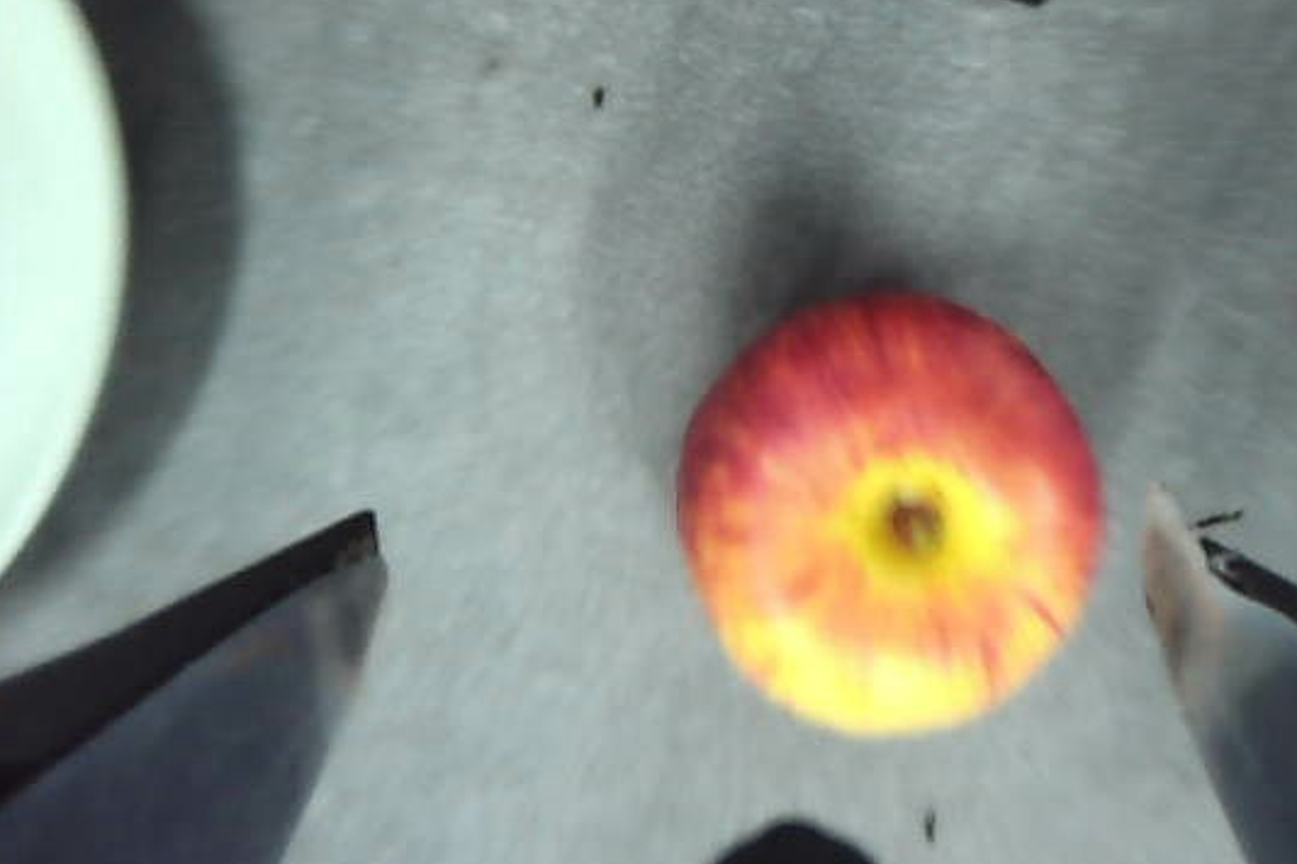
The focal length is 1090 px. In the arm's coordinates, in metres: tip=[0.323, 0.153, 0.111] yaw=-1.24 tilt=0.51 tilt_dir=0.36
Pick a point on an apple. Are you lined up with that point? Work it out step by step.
Apple: pixel (889, 505)
Going straight down, the gripper lands at: (777, 532)
Gap right in the image: about 0.017 m
Gap up in the image: about 0.004 m
Image right, in the arm's axes = (cos(yaw), sin(yaw)) = (cos(-1.24), sin(-1.24)) = (0.325, -0.946)
Image up, in the arm's axes = (-sin(yaw), cos(yaw)) = (0.946, 0.325)
Move = gap right * image right + gap up * image up = 0.017 * (0.325, -0.946) + 0.004 * (0.946, 0.325) = (0.009, -0.015) m
Goal = tip + move = (0.323, 0.153) + (0.009, -0.015) = (0.332, 0.138) m
Length of the move = sqrt(0.009^2 + (-0.015)^2) = 0.017 m
Lined up (within 0.02 m)? 0.017 < 0.02, so yes
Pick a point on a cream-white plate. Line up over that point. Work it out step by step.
Cream-white plate: pixel (57, 227)
Going straight down, the gripper lands at: (777, 532)
Gap right in the image: about -0.148 m
Gap up in the image: about 0.057 m
Image right, in the arm's axes = (cos(yaw), sin(yaw)) = (cos(-1.24), sin(-1.24)) = (0.325, -0.946)
Image up, in the arm's axes = (-sin(yaw), cos(yaw)) = (0.946, 0.325)
Move = gap right * image right + gap up * image up = -0.148 * (0.325, -0.946) + 0.057 * (0.946, 0.325) = (0.006, 0.159) m
Goal = tip + move = (0.323, 0.153) + (0.006, 0.159) = (0.329, 0.312) m
Length of the move = sqrt(0.006^2 + 0.159^2) = 0.159 m
Lined up already (within 0.02 m)? 0.159 >= 0.02, so no
